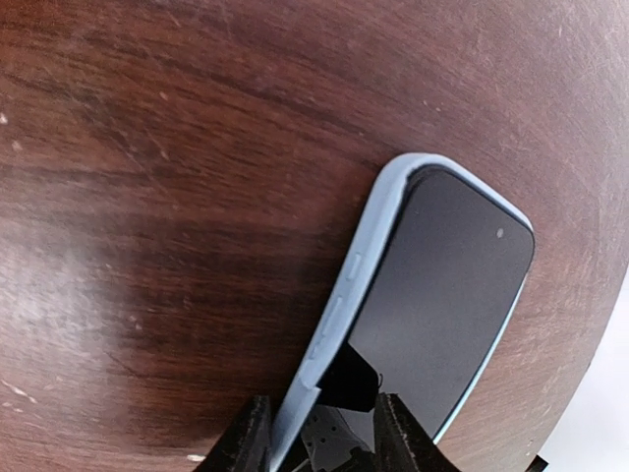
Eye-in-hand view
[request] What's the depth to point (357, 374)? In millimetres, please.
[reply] 88 mm
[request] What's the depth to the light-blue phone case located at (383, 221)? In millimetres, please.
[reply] 80 mm
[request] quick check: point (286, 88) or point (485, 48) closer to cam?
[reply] point (286, 88)
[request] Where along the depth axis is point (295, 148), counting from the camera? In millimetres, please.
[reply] 78 mm
